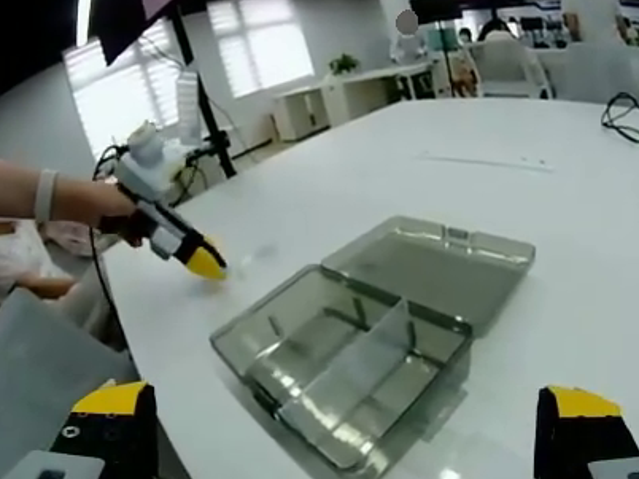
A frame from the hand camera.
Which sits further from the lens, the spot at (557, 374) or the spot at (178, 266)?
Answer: The spot at (178, 266).
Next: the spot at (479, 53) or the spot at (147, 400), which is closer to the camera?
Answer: The spot at (147, 400).
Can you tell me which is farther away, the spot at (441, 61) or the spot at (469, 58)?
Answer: The spot at (441, 61).
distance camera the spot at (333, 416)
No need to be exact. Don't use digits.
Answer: Eight inches.
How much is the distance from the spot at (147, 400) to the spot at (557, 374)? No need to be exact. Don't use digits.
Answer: Nine inches.
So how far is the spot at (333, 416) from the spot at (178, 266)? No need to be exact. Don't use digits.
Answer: Fifteen inches.
